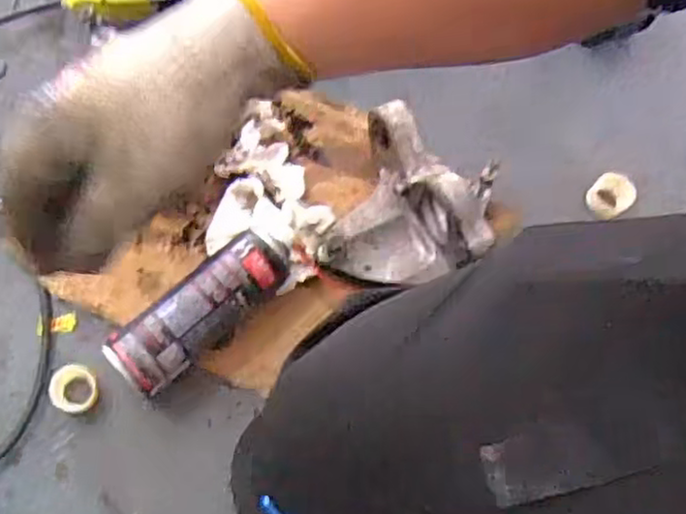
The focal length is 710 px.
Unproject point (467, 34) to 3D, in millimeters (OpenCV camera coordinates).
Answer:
(60, -109, 355)

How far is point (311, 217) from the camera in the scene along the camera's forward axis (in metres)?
0.718

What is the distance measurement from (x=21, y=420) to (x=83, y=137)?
414 millimetres

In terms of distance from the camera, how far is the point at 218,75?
313mm

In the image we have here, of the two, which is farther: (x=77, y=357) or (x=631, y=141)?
(x=631, y=141)

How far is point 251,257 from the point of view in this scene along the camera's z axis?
0.642 meters

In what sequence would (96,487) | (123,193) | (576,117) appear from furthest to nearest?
(576,117)
(96,487)
(123,193)

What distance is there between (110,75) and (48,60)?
519 mm

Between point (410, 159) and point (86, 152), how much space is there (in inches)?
17.61

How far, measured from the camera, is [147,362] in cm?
60.1

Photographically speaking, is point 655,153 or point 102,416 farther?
point 655,153

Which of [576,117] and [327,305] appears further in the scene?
[576,117]

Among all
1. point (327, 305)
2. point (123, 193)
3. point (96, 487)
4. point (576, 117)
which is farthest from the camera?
point (576, 117)

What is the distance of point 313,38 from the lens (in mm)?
337

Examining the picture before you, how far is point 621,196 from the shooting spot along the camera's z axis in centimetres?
78.1

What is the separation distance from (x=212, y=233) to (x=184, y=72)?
0.406m

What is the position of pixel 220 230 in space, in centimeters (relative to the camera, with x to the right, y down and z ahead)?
(-12.6, -2.6, 70.7)

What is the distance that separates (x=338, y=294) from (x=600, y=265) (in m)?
0.324

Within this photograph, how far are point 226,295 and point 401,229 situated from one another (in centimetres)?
19.1

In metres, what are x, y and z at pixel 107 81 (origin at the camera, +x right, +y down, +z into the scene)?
(-0.108, -0.080, 0.315)

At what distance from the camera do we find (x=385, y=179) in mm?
742

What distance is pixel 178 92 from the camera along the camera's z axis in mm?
310

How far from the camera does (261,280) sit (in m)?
0.644
